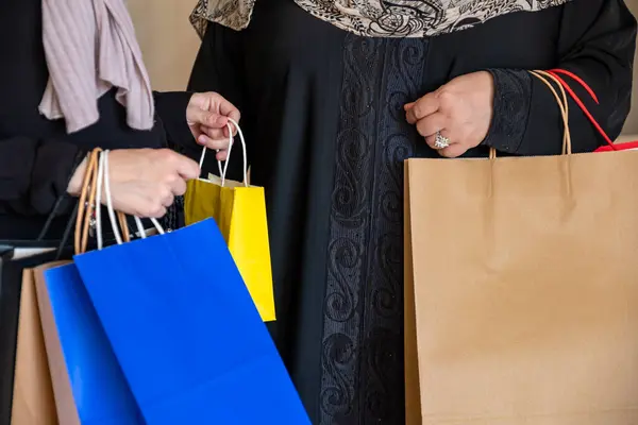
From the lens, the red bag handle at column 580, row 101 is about 109.7 centimeters away.
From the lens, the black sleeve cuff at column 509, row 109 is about 108.3 centimeters away.
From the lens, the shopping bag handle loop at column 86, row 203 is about 90.0 centimeters away.
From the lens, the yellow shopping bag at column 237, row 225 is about 103.7 centimeters away.
